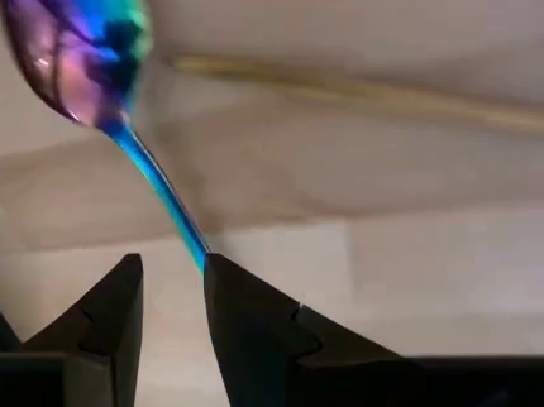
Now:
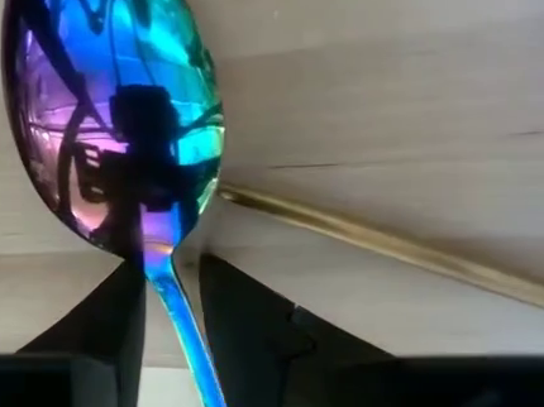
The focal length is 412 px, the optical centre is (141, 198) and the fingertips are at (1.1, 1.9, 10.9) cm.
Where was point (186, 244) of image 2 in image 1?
[153, 119]
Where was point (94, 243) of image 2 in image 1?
[80, 122]
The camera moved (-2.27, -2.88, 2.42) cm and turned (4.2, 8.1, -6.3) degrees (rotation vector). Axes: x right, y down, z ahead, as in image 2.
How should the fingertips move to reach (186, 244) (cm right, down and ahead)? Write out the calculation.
Same point in image 1: (153, 119)
Lens distortion: small
Corrected for the turn = (153, 119) rotated by (-4.2, -8.1, 6.3) degrees = (102, 148)
Disparity in y = 148 - 244 = -96 px
Pixels from centre = 148 - 198 = -50 px
Depth = (focal length * move down - pixels from centre * move ahead) / disparity = (412 * (-2.88) - (-50) * 2.42) / (-96) = (-1186.56 - (-121)) / (-96) = -1065.56 / (-96) = 11.1 cm
Right of the camera = (x - centre x) * depth / focal length = (186 - 141) * 11.1 / 412 = 1.2 cm
Down from the camera = (y - centre y) * depth / focal length = (244 - 198) * 11.1 / 412 = 1.2 cm
Offset = (right, down, depth) - fingertips = (1.2, 1.2, 11.1) - (1.1, 1.9, 10.9) = (0.1, -0.7, 0.2) cm
Would closing now pinch that exact spot? yes
